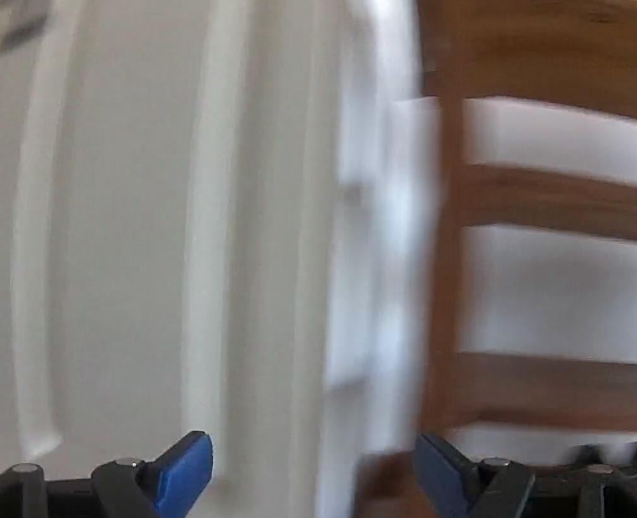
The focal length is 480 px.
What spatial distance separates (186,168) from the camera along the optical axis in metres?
0.499

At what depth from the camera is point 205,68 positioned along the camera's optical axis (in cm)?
49.8

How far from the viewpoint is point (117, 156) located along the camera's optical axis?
1.718 ft

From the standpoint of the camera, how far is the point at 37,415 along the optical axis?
0.558 metres

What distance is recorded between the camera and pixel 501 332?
30.20 inches

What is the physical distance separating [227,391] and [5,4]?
0.744 metres

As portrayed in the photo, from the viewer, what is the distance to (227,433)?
1.594 ft

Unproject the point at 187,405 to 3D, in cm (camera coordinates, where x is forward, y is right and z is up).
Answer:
(49.9, -14.6, -15.9)

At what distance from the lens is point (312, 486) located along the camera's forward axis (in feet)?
1.492

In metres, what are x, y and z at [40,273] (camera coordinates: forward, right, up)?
(0.552, -0.363, -0.008)

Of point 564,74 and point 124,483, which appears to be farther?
point 564,74

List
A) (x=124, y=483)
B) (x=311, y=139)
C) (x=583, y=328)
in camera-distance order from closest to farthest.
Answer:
(x=124, y=483), (x=311, y=139), (x=583, y=328)

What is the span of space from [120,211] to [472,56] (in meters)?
0.406

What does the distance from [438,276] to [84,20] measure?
0.569 m

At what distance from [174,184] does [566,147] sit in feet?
2.187

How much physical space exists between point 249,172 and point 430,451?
0.392 meters

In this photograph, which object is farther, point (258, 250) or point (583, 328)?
point (583, 328)

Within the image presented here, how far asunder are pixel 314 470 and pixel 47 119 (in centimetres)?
55.7

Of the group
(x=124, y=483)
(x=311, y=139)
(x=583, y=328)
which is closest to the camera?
(x=124, y=483)

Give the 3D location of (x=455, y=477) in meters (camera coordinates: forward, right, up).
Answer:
(0.108, 0.035, -0.054)

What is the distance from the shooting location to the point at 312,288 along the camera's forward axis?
1.499 ft

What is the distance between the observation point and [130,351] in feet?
1.700
